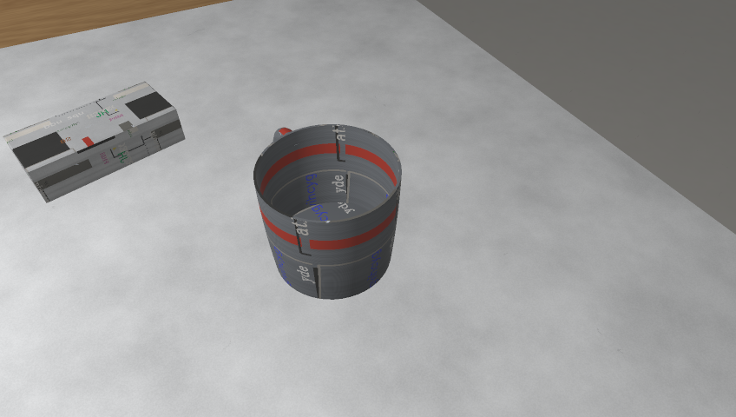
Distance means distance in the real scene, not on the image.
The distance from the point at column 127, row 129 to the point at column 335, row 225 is 20.2 cm.
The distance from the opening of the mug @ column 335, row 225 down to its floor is 6.1 cm.
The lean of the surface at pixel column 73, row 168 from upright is 0°.
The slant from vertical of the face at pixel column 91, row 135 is 90°.
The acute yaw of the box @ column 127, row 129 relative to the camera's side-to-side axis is 42°.
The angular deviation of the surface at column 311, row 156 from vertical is 1°.
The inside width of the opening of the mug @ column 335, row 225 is 7.6 cm.
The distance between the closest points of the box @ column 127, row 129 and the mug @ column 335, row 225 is 10.0 cm.
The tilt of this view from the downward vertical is 44°.
